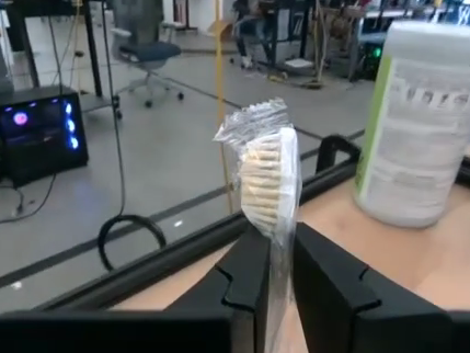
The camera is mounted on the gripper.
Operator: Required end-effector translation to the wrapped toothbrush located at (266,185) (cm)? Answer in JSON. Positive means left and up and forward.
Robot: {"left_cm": 0.3, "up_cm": 1.7, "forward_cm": -0.1}
